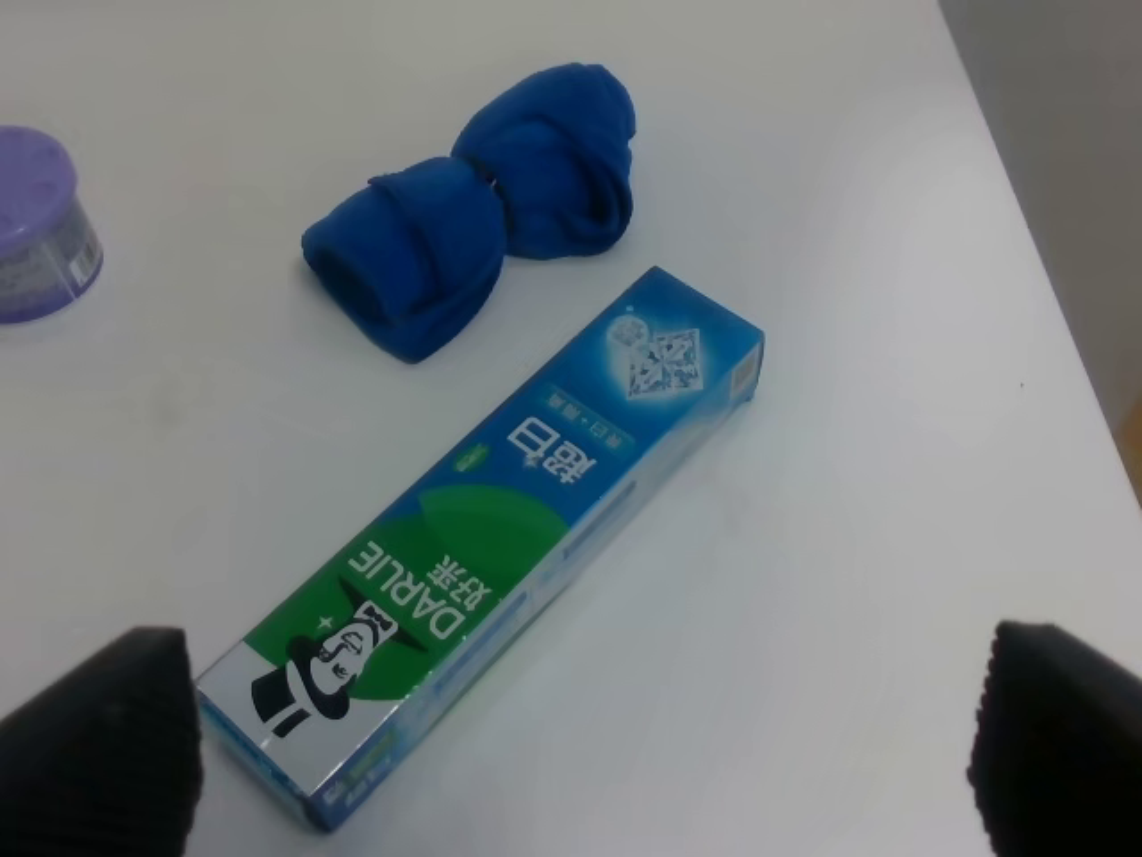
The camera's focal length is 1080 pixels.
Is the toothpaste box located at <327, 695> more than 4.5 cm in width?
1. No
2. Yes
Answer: 2.
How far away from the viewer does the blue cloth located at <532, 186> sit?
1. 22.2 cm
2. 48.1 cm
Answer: 2.
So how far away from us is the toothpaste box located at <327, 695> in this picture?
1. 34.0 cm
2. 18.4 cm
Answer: 1.
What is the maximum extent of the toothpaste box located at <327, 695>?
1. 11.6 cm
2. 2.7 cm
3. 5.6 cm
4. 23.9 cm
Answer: 4.
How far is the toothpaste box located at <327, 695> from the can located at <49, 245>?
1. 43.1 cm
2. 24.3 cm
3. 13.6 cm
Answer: 2.
